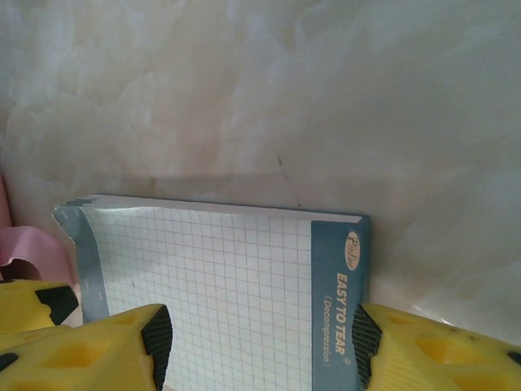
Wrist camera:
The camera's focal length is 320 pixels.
> What is the lateral distance, with direction, from the gripper tips to the white grid-ruled paper notebook at x=212, y=285?
2.3 cm to the left.
> how far ahead of the gripper tips is the white grid-ruled paper notebook at x=212, y=285 along its axis
Approximately 4.6 cm.
